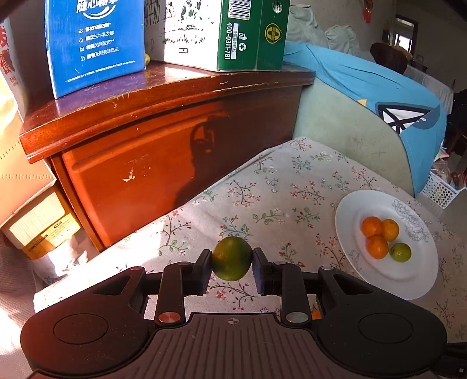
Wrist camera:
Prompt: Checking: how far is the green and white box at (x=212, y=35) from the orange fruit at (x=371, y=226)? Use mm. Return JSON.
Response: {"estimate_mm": 317}

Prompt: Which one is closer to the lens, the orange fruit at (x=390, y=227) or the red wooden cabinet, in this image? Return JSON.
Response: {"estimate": "red wooden cabinet"}

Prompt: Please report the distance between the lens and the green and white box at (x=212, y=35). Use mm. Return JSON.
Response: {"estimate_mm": 198}

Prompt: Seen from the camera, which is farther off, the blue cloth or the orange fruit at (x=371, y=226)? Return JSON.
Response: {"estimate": "blue cloth"}

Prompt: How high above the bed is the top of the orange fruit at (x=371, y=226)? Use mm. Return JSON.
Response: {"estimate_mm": 34}

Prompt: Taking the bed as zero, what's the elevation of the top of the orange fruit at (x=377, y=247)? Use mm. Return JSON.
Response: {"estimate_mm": 32}

